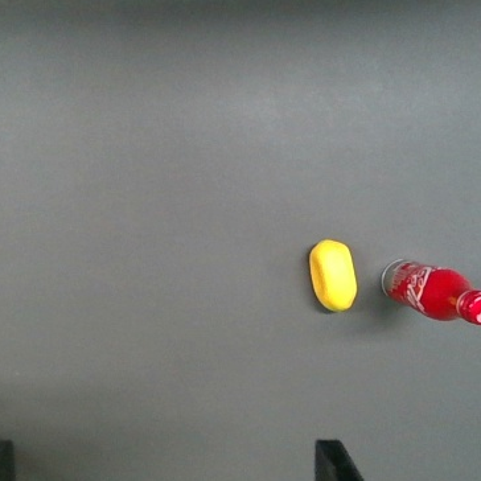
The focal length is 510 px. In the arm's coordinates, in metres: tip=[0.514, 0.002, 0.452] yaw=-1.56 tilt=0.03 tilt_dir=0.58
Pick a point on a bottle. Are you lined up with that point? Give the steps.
Bottle: pixel (436, 291)
Going straight down, the gripper lands at: (192, 283)
Gap right in the image ~ 0.229 m
Gap up in the image ~ 0.002 m
Image right, in the arm's axes = (cos(yaw), sin(yaw)) = (cos(-1.56), sin(-1.56)) = (0.011, -1.000)
Image up, in the arm's axes = (-sin(yaw), cos(yaw)) = (1.000, 0.011)
Move = gap right * image right + gap up * image up = 0.229 * (0.011, -1.000) + 0.002 * (1.000, 0.011) = (0.005, -0.229) m
Target = tip + move = (0.514, 0.002) + (0.005, -0.229) = (0.519, -0.227) m
Length of the move = sqrt(0.005**2 + (-0.229)**2) = 0.229 m
Lined up (within 0.02 m)? 0.229 >= 0.02, so no
